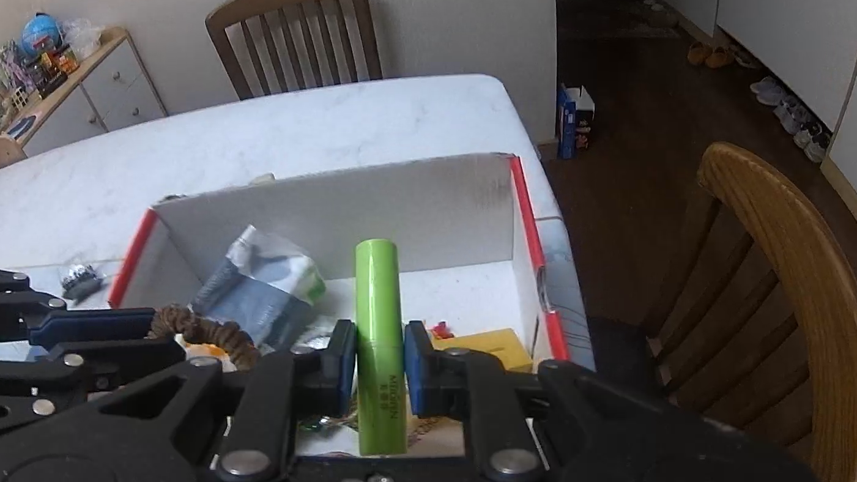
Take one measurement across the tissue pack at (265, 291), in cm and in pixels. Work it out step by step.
True size ≈ 7.8 cm
Edge pixels: (221, 261), (310, 322)
Apparent size = √((310 − 221)² + (322 − 261)²) = 108 px
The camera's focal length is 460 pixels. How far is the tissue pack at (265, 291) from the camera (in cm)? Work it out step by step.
Depth = focal length × true size / apparent size = 460 × 7.8 / 108 = 33.2 cm
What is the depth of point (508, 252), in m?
0.351
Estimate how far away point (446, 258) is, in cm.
35.8
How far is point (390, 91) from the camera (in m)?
0.584
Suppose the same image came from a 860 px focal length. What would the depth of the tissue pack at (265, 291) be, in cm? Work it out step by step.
Depth = focal length × true size / apparent size = 860 × 7.8 / 108 = 62.1 cm
